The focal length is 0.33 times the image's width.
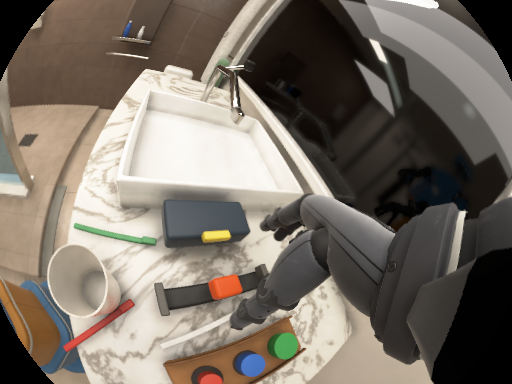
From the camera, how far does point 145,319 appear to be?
0.181 meters

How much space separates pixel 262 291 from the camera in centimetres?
9.4

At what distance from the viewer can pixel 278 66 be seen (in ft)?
2.246

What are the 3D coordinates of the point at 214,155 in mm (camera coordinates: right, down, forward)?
(-141, -124, 551)

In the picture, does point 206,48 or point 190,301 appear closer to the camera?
point 190,301

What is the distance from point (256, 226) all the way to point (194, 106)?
516 millimetres

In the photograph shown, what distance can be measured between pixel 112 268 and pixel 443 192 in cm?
70.8

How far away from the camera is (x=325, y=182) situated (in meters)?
0.499

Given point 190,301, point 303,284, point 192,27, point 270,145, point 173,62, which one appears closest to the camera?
point 303,284

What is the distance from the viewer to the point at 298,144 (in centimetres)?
59.1

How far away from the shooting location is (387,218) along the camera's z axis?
336 mm

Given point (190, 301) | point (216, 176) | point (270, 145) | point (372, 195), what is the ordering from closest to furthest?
point (190, 301) < point (372, 195) < point (216, 176) < point (270, 145)

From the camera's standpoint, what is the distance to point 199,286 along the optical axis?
264 millimetres

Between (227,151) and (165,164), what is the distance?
0.834ft

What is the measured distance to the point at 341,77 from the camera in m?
0.433

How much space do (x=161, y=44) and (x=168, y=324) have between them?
7.644 ft

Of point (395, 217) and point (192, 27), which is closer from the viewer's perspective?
point (395, 217)

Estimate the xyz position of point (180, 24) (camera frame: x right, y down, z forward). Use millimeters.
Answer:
(-835, -1853, 1051)

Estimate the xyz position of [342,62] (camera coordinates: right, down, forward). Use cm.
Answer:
(31.1, -46.5, 42.0)

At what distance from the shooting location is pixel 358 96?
395 mm

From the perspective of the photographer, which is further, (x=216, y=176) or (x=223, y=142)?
(x=223, y=142)

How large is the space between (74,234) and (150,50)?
2150mm

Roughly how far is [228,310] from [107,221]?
0.303m
